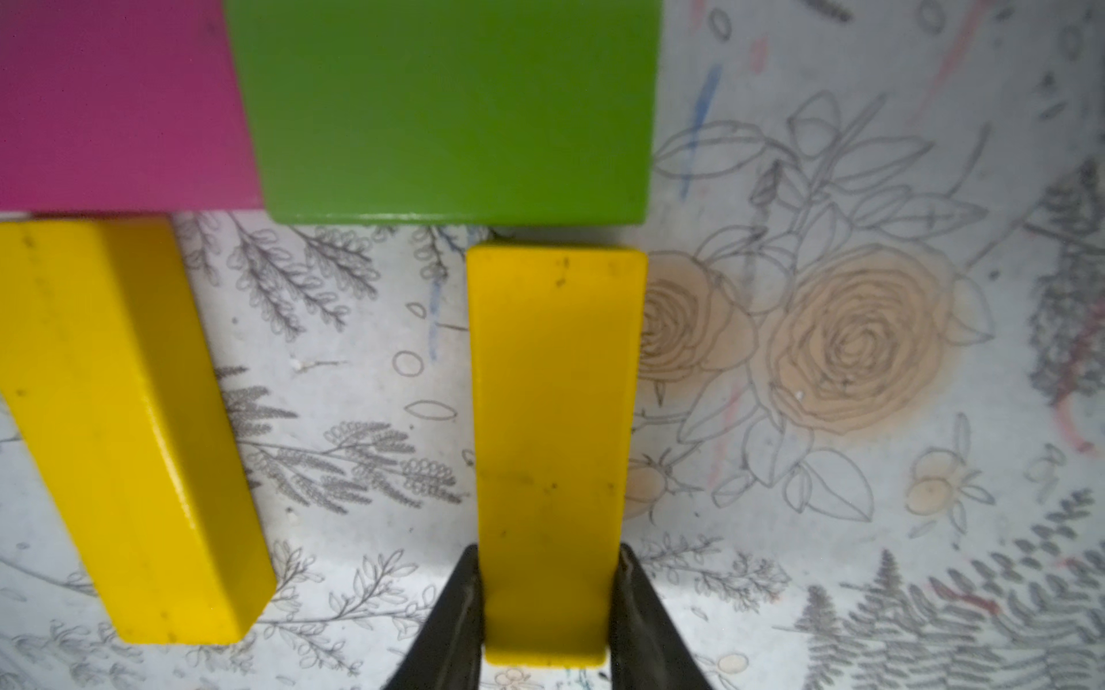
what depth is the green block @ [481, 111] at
5.8 cm
